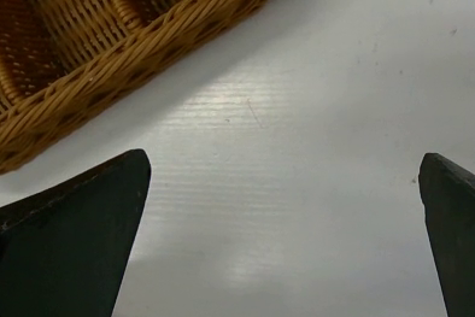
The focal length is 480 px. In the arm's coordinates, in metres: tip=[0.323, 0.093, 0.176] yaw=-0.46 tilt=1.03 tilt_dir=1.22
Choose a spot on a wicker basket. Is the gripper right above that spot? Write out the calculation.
Wicker basket: pixel (17, 46)
Spot straight below the gripper: (338, 167)
Gap right in the image ≈ -0.205 m
Gap up in the image ≈ 0.078 m
Image right, in the arm's axes = (cos(yaw), sin(yaw)) = (cos(-0.46), sin(-0.46)) = (0.896, -0.444)
Image up, in the arm's axes = (-sin(yaw), cos(yaw)) = (0.444, 0.896)
Move = gap right * image right + gap up * image up = -0.205 * (0.896, -0.444) + 0.078 * (0.444, 0.896) = (-0.149, 0.161) m
Goal = tip + move = (0.323, 0.093) + (-0.149, 0.161) = (0.174, 0.254) m
Length of the move = sqrt((-0.149)^2 + 0.161^2) = 0.219 m
Lined up (within 0.02 m)? 0.219 >= 0.02, so no
